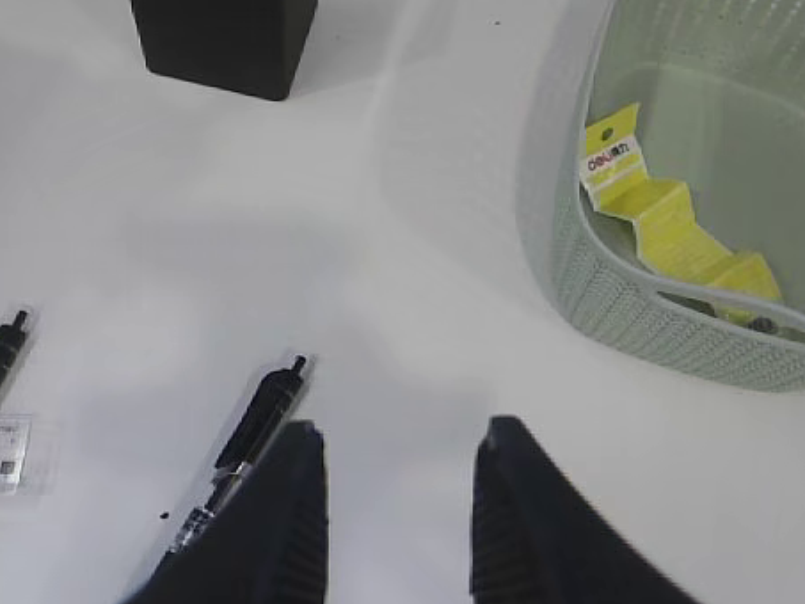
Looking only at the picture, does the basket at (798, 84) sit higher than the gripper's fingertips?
yes
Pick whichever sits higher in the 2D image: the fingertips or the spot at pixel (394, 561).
the fingertips
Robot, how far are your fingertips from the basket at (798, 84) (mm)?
approx. 419 mm
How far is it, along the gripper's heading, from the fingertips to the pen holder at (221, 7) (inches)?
approx. 12.1 in
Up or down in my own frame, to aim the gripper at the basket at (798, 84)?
down
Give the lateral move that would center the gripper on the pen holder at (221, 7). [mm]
73 mm left
